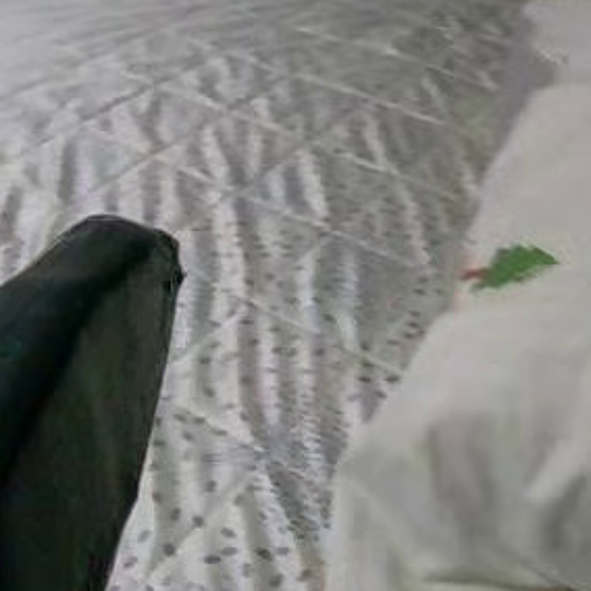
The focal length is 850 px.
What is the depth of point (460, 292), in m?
0.46
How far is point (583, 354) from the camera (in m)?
0.40
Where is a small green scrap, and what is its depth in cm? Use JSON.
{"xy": [515, 265], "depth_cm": 45.1}
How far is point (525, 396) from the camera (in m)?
0.40
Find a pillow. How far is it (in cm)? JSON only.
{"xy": [550, 477], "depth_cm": 38.7}
